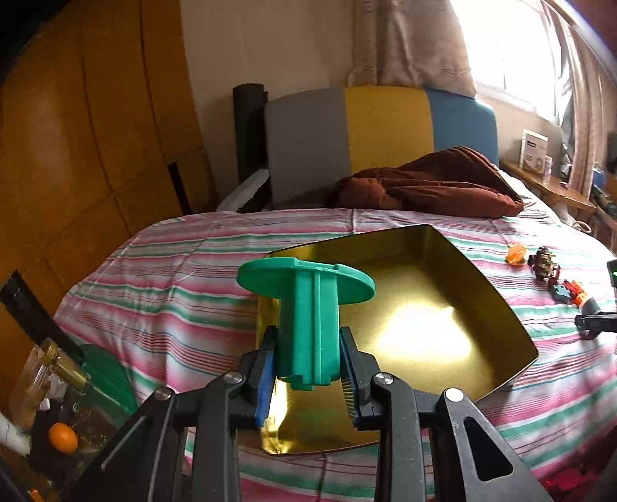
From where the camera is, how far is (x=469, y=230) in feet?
1.394

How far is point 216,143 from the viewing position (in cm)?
124.6

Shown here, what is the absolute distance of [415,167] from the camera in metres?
0.675

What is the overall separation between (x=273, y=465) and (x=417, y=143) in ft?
3.655

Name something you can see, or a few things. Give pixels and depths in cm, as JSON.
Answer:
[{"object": "shiny gold tray", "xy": [423, 304], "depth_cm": 29.2}, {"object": "green plastic spool", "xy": [308, 308], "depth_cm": 10.3}, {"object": "brown blanket", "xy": [432, 185], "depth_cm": 50.5}]

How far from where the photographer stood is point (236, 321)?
324 mm

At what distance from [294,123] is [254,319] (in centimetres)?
93.9

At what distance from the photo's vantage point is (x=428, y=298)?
0.984ft

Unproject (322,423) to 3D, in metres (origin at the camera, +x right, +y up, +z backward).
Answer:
(0.016, -0.150, -0.197)

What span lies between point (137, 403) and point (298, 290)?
297mm

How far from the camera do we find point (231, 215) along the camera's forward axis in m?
0.629

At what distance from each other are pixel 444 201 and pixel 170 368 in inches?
23.99

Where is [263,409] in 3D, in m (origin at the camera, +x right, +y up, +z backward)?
(-0.015, -0.047, -0.069)

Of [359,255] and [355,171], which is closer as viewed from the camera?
[359,255]

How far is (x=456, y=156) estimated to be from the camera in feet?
1.850

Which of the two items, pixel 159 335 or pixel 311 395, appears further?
pixel 159 335

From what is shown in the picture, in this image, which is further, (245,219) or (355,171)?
(355,171)

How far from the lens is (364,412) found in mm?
66
